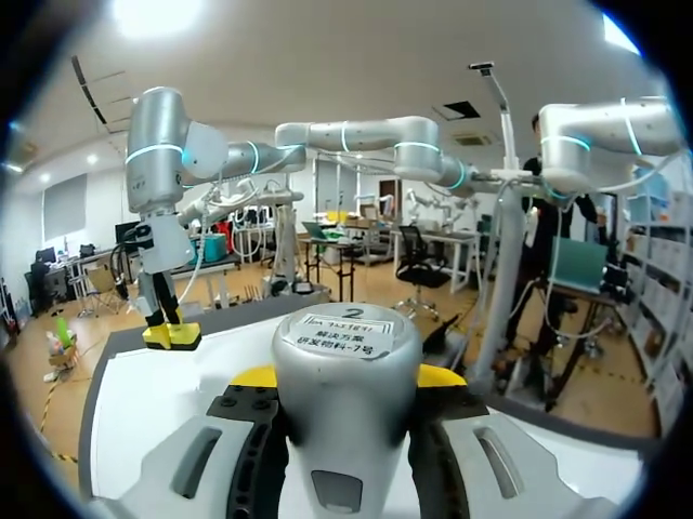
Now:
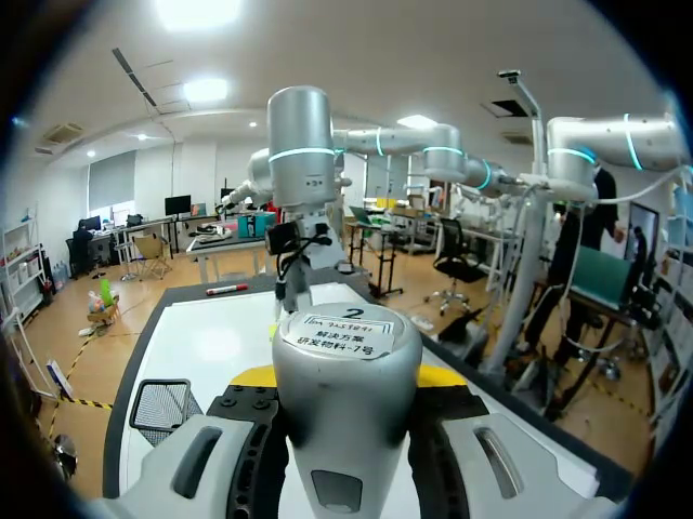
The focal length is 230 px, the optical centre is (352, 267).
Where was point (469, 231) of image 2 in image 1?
[426, 236]
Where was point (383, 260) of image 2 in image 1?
[342, 274]
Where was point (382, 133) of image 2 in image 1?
[348, 127]
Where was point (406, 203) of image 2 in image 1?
[358, 215]
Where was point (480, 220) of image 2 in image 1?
[434, 223]
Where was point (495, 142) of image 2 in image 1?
[448, 144]
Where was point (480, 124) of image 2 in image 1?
hidden
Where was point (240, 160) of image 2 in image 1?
hidden
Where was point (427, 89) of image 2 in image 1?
[377, 95]
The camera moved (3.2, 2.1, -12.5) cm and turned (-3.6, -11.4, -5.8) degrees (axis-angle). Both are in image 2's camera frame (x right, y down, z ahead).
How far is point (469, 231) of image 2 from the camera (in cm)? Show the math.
In image 1: (426, 236)
Lens distortion: too large to triangulate
Estimated depth: about 281.0 cm
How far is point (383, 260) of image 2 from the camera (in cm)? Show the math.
In image 1: (342, 274)
Lens distortion: small
Without the rotation = (342, 274) rotated by (3.6, 11.4, 5.8) degrees = (388, 261)
Parallax in x = 388 - 383 = 5 px, too small to triangulate
Estimated depth: about 237.7 cm
